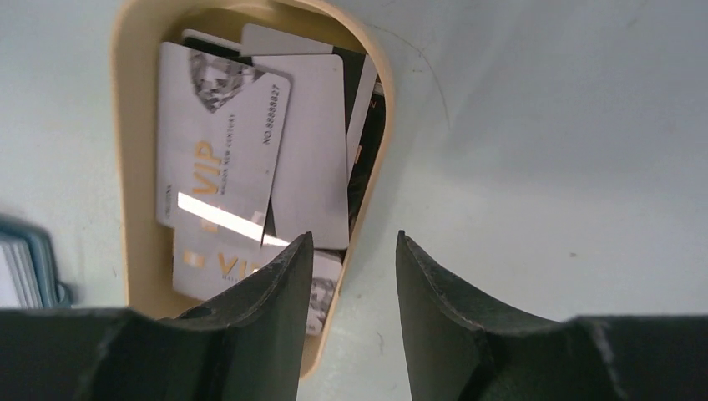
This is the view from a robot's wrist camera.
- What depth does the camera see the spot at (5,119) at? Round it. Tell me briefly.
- 19 centimetres from the camera.
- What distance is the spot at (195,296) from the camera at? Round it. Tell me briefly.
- Maybe 20 centimetres.
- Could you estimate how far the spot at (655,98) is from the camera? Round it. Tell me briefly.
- Looks like 14 centimetres.
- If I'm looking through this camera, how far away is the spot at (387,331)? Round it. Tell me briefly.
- Close to 22 centimetres.
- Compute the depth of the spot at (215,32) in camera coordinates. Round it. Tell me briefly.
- Depth: 14 centimetres.
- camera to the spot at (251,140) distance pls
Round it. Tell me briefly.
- About 15 centimetres from the camera.
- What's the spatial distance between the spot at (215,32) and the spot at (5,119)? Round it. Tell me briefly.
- roughly 14 centimetres
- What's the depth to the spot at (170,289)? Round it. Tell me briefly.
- Around 20 centimetres.
